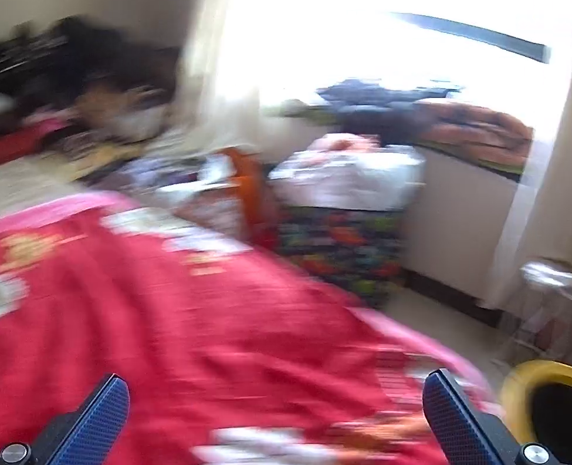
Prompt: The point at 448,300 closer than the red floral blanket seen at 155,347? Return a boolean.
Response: false

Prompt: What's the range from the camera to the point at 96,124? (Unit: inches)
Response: 57.1

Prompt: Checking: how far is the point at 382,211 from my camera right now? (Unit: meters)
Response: 1.185

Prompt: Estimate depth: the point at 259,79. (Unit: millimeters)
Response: 1692

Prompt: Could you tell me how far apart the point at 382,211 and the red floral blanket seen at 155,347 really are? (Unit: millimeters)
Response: 993

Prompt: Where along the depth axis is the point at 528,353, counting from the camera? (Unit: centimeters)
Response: 115.1

